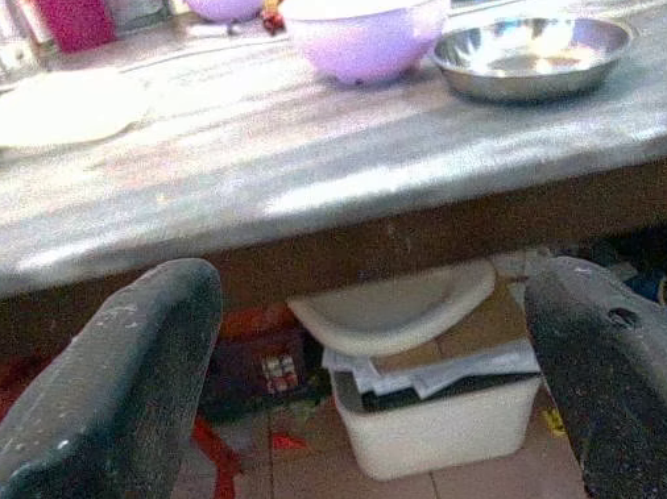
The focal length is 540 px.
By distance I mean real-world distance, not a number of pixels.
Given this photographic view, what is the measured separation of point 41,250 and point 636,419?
1.037 ft

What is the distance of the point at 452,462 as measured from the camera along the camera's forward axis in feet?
3.012

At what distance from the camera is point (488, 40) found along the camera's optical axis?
0.422m

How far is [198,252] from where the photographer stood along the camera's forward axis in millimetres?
298

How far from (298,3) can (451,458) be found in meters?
0.767

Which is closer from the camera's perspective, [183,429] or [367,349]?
[183,429]

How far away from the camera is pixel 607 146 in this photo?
293 millimetres

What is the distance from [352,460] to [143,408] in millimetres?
943

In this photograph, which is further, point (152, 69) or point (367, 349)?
point (367, 349)

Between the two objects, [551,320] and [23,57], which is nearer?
[551,320]

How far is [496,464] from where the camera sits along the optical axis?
89.3 cm

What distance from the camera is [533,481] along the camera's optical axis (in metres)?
0.863

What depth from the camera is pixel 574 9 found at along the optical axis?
20.84 inches

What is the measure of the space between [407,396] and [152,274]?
0.769 meters

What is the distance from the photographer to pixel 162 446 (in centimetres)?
7.2

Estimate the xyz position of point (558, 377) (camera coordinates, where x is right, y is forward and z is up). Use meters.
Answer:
(0.038, 0.089, -0.022)

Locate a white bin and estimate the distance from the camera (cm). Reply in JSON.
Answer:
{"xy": [435, 424], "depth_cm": 84.6}

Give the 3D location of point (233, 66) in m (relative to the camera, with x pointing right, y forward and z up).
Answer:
(-0.100, 0.543, 0.184)
